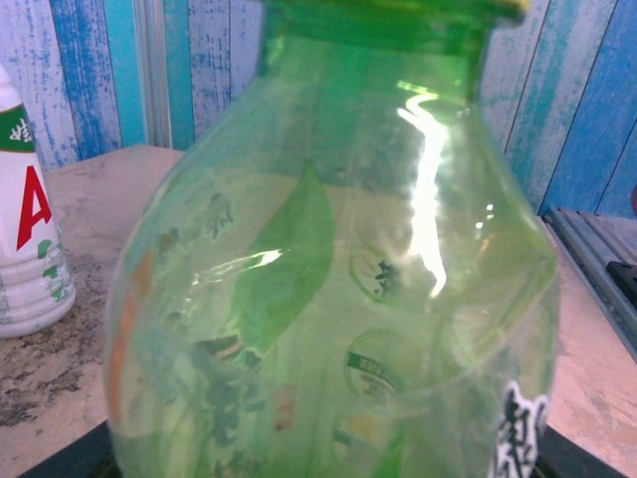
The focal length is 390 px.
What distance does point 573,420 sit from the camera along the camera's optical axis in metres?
0.247

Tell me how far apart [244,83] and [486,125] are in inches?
16.54

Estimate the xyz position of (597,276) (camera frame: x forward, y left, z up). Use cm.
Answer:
(43.1, -31.1, -4.1)

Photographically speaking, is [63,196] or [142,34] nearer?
[63,196]

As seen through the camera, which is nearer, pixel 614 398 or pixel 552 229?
pixel 614 398

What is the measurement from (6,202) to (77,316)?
10.1cm

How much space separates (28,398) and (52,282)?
77 millimetres

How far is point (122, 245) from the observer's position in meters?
0.387

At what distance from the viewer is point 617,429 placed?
244 mm

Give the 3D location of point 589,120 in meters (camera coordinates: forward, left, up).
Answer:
(0.573, -0.402, 0.177)

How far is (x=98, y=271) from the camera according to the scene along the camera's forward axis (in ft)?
1.126

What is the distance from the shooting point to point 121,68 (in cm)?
66.7

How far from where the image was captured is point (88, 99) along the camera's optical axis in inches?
24.16

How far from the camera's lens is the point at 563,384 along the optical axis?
27.4 cm

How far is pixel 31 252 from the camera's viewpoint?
24.5 cm

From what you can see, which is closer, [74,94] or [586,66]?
[586,66]

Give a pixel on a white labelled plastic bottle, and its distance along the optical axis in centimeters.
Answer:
(25, 249), 24.1 centimeters

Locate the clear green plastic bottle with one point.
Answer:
[328,279]

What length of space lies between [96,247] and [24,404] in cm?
19.1
